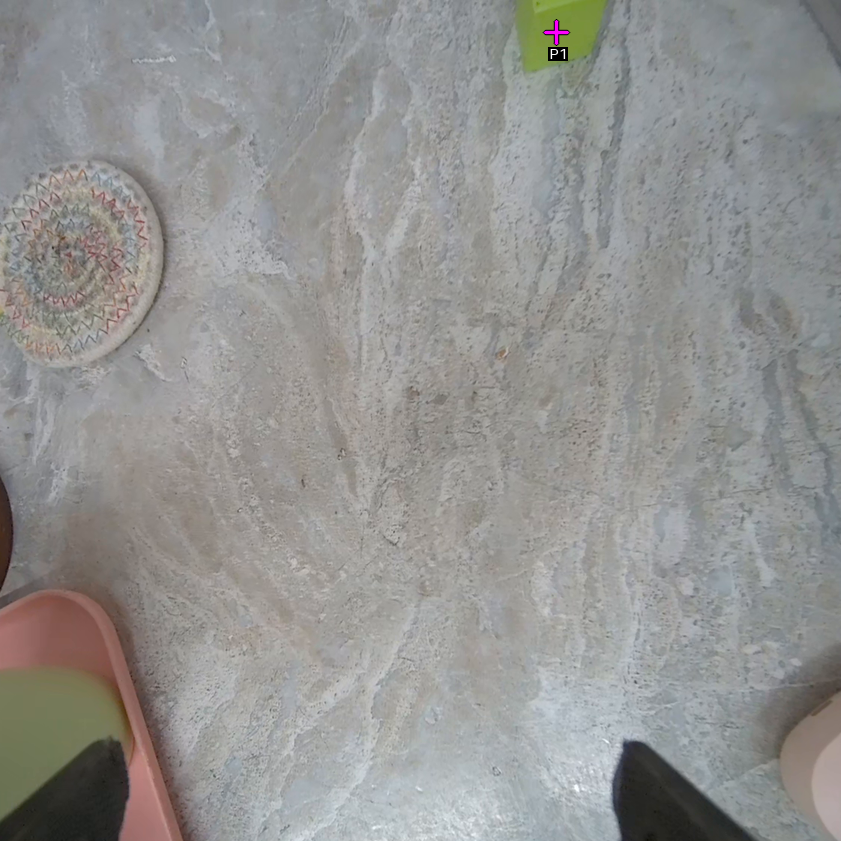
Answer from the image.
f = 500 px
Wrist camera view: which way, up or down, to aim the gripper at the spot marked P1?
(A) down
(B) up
B
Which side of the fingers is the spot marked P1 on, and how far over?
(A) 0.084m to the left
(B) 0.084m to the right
B
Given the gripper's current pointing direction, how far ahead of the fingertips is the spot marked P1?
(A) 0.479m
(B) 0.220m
B
